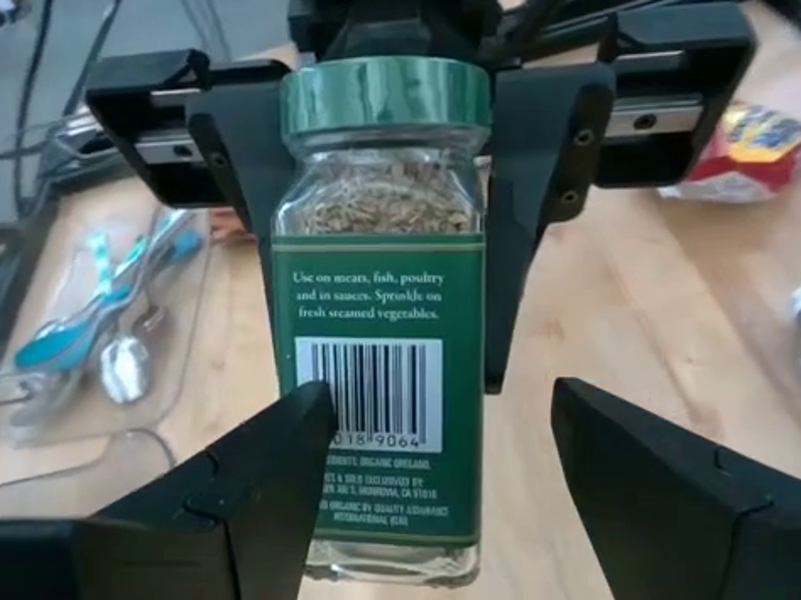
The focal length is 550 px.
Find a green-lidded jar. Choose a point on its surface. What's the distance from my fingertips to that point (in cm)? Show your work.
Where the fingertips would meet: at (435, 396), depth ≈ 11.0 cm
Green-lidded jar: at (377, 237), depth ≈ 10.5 cm
Ahead = object depth - fingertip depth = 10.5 - 11.0 = -0.5 cm
Right of the fingertips ≈ -1.1 cm
Down from the fingertips ≈ -3.1 cm
Distance = sqrt(ahead^2 + right^2 + down^2) = sqrt((-0.5)^2 + (-1.1)^2 + (-3.1)^2) = 3.3 cm
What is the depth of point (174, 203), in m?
0.19
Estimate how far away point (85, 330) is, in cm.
40.8
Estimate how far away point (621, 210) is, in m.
0.39
